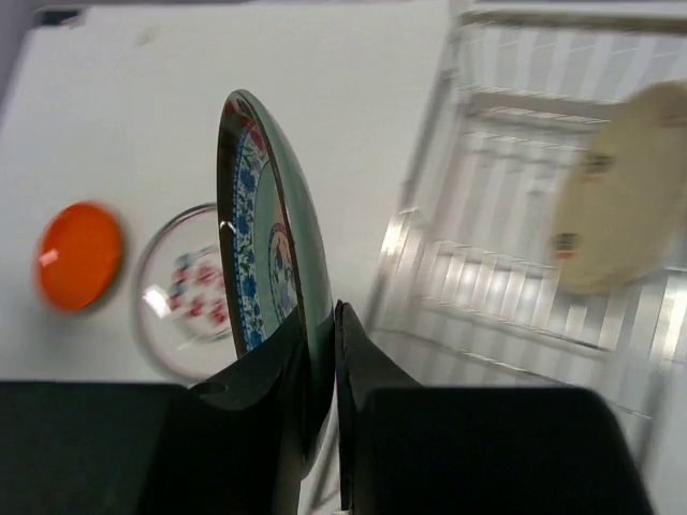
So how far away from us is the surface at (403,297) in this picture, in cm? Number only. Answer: 42.7
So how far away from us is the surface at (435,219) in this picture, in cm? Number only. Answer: 42.9
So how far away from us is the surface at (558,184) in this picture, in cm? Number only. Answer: 38.4
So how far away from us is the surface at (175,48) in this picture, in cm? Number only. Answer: 60.5
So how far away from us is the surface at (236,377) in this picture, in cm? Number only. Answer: 8.0
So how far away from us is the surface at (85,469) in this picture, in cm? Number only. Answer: 3.0
